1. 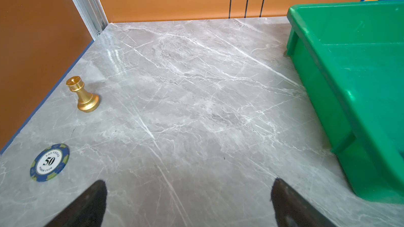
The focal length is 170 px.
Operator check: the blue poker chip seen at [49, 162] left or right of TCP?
left
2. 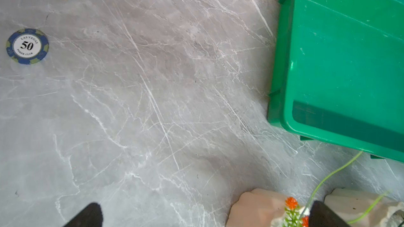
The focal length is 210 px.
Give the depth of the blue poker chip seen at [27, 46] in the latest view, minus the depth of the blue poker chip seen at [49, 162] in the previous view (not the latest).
0.049 meters
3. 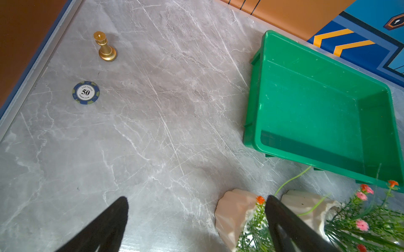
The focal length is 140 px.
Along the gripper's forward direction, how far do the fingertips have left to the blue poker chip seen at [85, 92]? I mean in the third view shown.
about 0.180 meters
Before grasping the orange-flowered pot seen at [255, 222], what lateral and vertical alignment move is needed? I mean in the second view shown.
right 0.047 meters and down 0.114 meters
